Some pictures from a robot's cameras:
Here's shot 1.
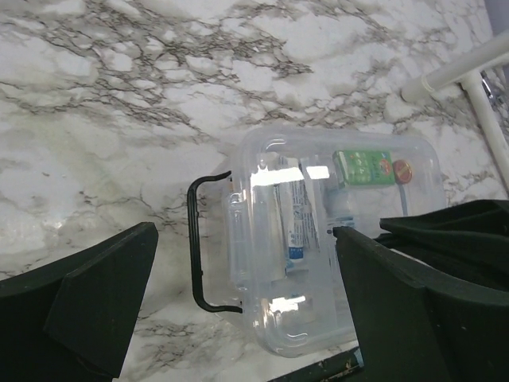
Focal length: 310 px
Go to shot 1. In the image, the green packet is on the right.
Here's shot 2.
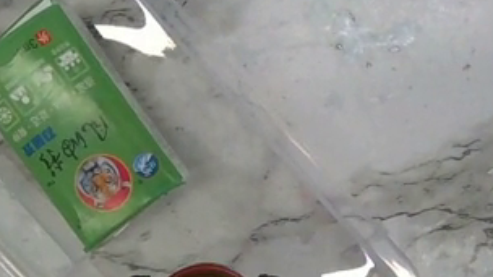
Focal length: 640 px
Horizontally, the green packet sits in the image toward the left.
